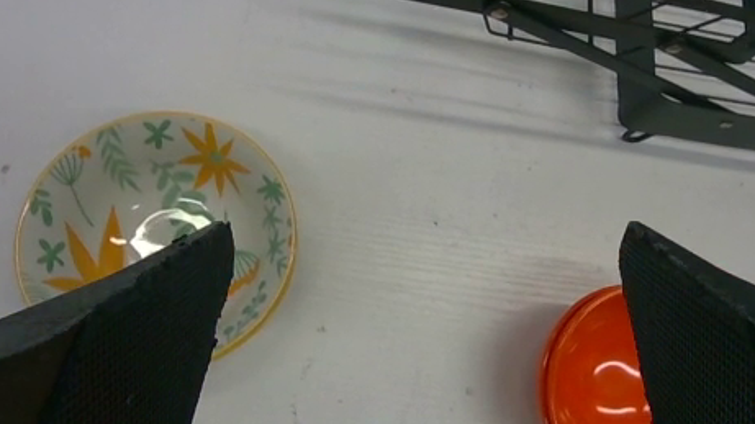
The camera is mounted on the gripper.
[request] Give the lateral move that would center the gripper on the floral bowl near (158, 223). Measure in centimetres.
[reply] Left: 14.7 cm.
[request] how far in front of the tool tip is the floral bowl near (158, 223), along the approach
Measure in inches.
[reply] 4.7 in.
